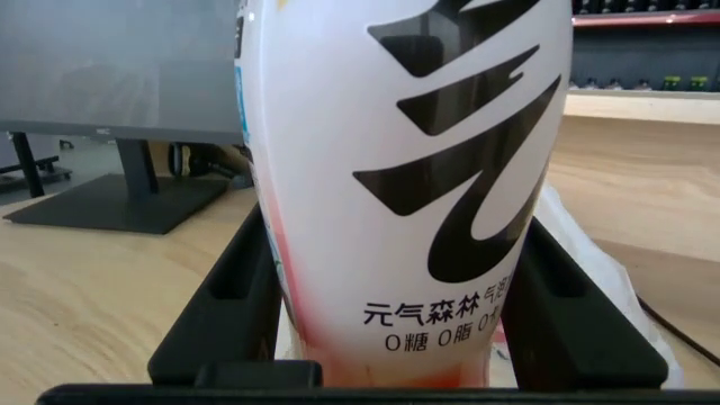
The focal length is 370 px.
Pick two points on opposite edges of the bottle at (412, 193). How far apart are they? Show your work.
Real size ≈ 5.6 cm
Endpoints: (257, 193), (539, 193)
Size in pixels = 539 - 257 = 282 px
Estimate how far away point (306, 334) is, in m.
0.09
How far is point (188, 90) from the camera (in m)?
0.46
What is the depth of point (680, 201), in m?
0.39
